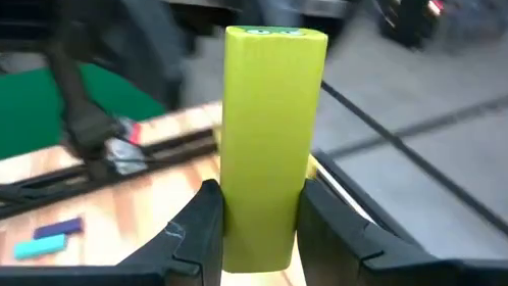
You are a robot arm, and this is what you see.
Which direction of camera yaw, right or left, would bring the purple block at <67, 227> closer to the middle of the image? left
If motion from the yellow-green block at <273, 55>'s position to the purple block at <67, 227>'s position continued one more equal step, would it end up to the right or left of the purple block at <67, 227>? left
